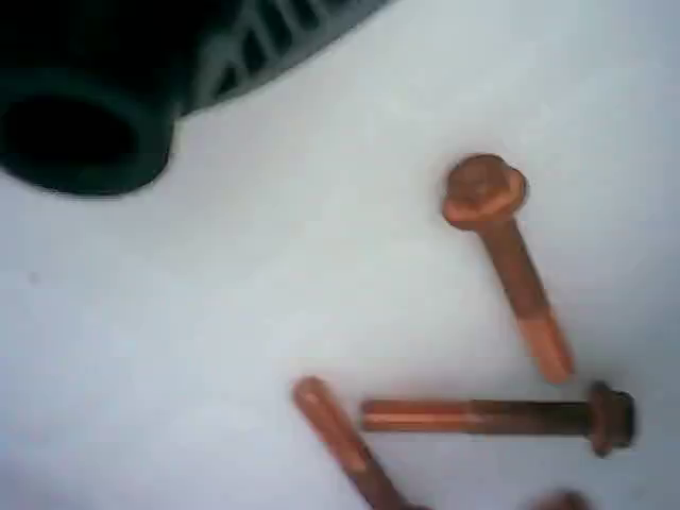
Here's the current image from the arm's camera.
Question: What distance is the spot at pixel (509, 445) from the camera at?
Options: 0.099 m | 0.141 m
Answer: 0.141 m

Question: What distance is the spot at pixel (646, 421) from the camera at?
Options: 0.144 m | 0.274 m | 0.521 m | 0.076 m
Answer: 0.144 m

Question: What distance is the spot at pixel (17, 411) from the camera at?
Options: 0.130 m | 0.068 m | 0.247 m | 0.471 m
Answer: 0.130 m

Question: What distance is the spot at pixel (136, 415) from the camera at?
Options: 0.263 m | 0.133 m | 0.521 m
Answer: 0.133 m

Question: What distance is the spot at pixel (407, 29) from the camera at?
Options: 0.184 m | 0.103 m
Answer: 0.103 m

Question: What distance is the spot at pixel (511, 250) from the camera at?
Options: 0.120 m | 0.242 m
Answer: 0.120 m

